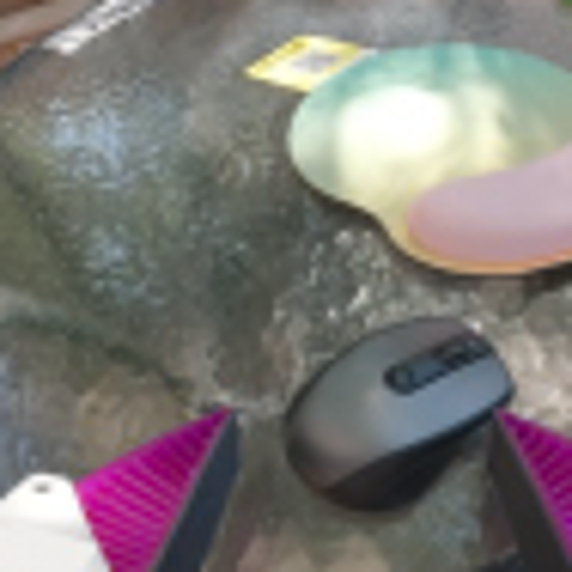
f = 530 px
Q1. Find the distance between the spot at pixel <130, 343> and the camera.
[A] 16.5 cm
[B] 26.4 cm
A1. [B] 26.4 cm

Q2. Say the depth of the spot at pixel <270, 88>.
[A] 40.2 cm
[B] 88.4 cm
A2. [A] 40.2 cm

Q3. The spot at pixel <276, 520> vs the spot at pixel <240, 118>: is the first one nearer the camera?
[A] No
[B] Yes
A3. [B] Yes

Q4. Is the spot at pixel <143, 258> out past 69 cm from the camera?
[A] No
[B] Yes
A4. [A] No

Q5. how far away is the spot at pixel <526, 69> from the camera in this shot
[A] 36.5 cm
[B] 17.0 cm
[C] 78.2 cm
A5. [A] 36.5 cm

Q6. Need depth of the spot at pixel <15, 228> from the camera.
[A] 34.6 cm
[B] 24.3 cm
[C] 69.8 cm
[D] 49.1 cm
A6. [A] 34.6 cm

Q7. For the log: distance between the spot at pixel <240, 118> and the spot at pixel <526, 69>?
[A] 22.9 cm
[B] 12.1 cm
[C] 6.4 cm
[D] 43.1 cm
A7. [A] 22.9 cm

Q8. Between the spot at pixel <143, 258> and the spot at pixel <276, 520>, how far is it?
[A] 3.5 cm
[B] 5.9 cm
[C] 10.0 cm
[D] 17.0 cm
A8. [D] 17.0 cm

